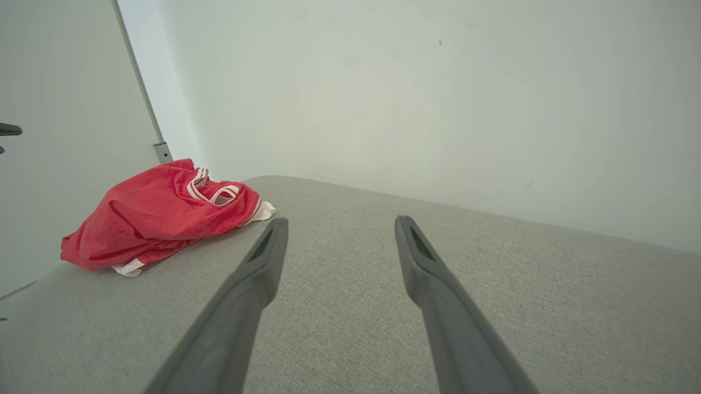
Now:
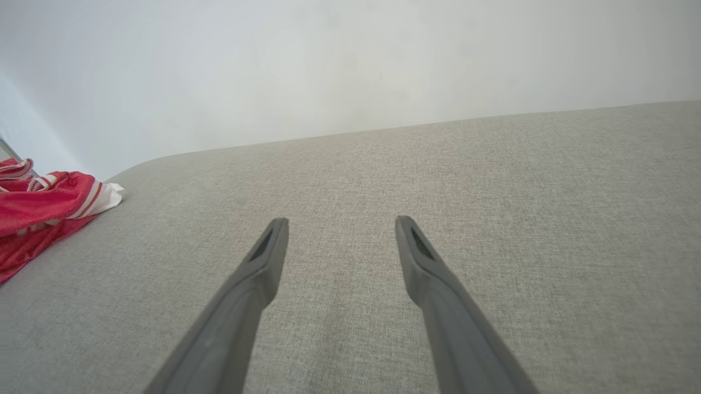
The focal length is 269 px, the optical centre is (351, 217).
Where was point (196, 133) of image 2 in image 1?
[315, 159]
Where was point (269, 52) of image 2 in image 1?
[409, 113]
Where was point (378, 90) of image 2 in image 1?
[506, 170]
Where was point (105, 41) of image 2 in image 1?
[269, 68]
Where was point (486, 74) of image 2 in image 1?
[630, 187]
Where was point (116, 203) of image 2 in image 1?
[265, 218]
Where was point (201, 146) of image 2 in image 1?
[315, 171]
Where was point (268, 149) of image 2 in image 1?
[398, 205]
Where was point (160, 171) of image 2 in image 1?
[295, 195]
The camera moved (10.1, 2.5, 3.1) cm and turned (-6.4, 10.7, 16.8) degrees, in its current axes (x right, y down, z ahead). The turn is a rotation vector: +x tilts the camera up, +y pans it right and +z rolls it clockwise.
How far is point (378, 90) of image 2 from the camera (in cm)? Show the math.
Match in image 1: (506, 170)
Lens distortion: small
Corrected for the turn = (506, 170) rotated by (6.4, -10.7, -16.8) degrees = (427, 109)
Parallax in x = 427 - 378 = 49 px
Pixels from centre = 427 - 351 = 76 px
Depth = (focal length * move right - pixels from centre * move ahead) / parallax = (269 * 10.1 - 76 * 3.1) / 49 = (2716.9 - 235.6) / 49 = 2481.3 / 49 = 50.6 cm
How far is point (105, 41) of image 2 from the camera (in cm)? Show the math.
Match in image 1: (269, 68)
Lens distortion: too large to triangulate
Depth ≈ 59.0 cm
